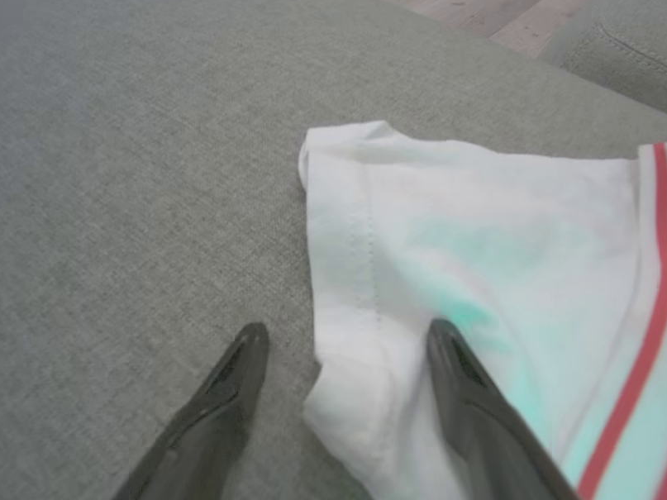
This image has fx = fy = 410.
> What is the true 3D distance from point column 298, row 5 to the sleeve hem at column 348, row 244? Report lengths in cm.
~18.1 centimetres
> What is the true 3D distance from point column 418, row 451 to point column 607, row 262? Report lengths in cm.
~8.0 centimetres
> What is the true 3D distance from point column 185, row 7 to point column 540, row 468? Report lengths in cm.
~25.6 centimetres
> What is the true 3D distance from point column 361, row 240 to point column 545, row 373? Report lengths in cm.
~5.8 centimetres
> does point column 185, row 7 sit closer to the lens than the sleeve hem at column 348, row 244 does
No
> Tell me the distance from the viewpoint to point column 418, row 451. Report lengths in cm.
~8.3 centimetres
